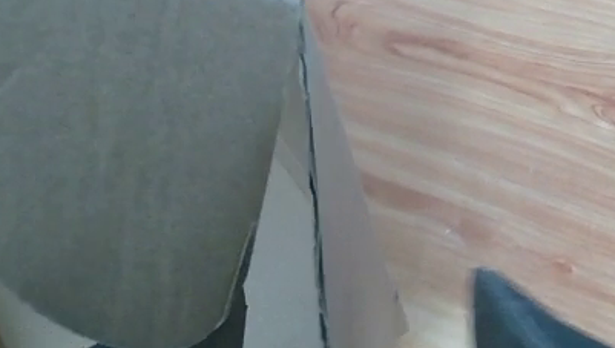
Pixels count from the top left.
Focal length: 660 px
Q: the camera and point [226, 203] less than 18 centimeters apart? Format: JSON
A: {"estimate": true}
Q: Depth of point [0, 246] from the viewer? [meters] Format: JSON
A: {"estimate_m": 0.083}
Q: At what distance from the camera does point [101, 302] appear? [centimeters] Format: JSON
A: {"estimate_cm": 9.2}
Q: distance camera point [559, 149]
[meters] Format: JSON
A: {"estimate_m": 0.362}
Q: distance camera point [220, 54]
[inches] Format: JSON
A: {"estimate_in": 3.7}
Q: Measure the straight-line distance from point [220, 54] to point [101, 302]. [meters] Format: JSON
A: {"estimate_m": 0.038}
